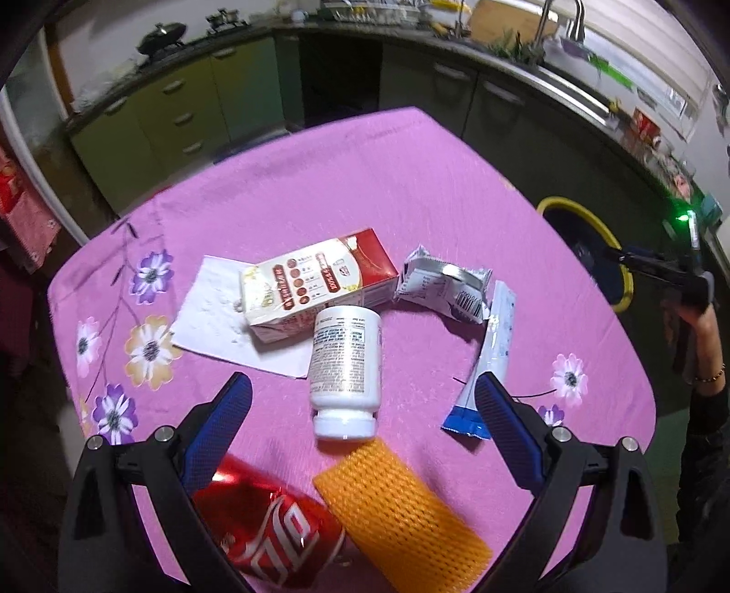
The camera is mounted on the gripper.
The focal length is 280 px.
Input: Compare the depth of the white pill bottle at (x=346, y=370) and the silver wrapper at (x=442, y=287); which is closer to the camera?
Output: white pill bottle
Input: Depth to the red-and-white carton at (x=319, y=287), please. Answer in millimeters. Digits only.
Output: 199
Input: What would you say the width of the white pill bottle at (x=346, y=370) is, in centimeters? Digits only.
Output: 4.6
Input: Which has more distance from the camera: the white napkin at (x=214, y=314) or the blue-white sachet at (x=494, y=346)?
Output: white napkin
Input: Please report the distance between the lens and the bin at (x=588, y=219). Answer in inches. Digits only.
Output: 15.8
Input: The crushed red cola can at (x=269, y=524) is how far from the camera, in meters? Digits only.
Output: 0.108
